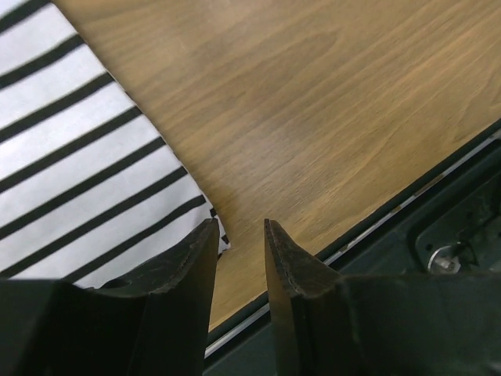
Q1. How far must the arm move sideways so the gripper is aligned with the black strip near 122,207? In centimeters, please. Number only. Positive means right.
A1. -6.3

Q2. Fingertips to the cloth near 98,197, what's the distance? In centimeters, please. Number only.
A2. 7.5

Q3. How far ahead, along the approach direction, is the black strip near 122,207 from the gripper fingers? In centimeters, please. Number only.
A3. 1.4

